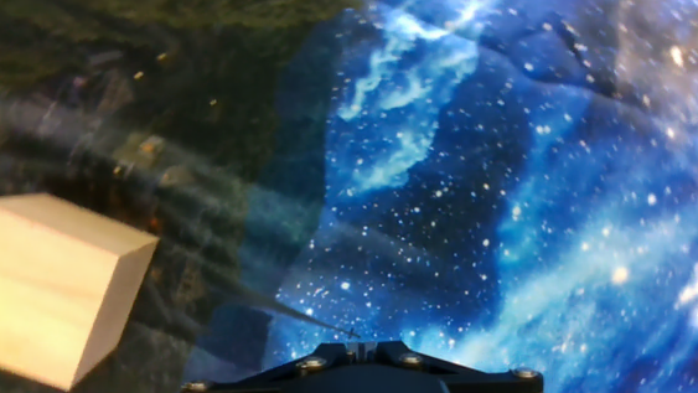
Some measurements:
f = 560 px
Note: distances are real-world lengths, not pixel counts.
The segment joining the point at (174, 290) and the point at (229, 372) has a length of 5 centimetres.
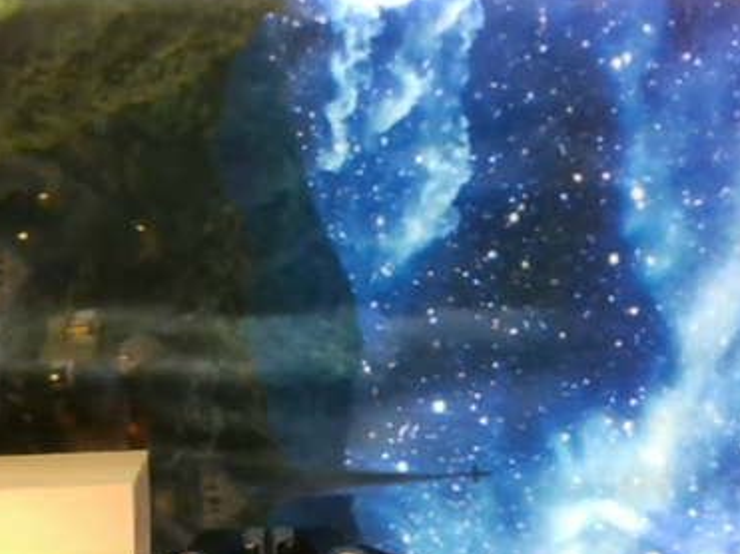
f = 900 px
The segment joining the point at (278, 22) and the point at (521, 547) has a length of 19 centimetres.
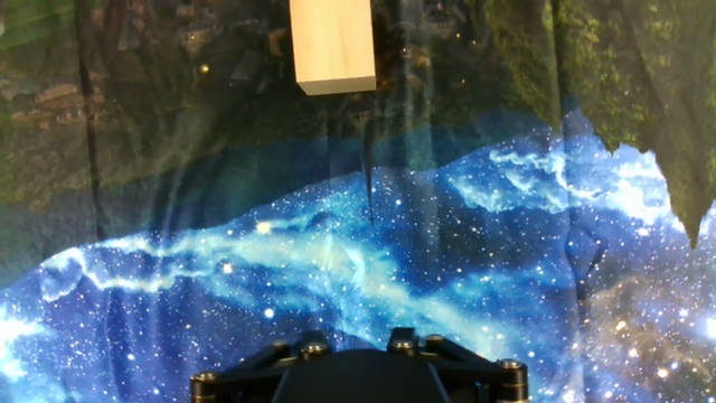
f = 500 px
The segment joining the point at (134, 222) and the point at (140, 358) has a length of 12 centimetres.
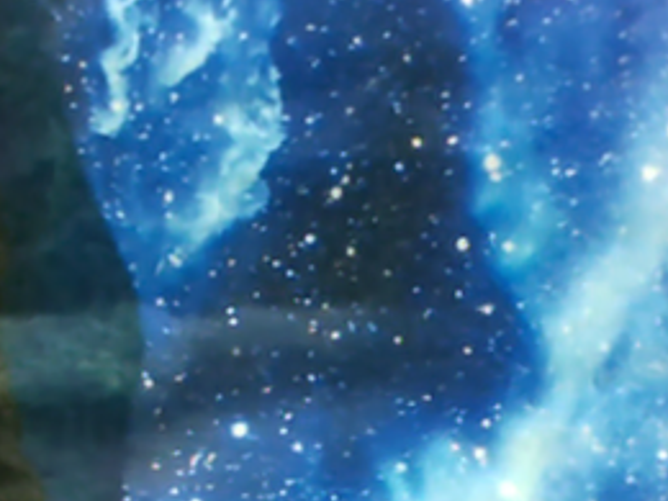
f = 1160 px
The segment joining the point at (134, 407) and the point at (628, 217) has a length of 14 centimetres.
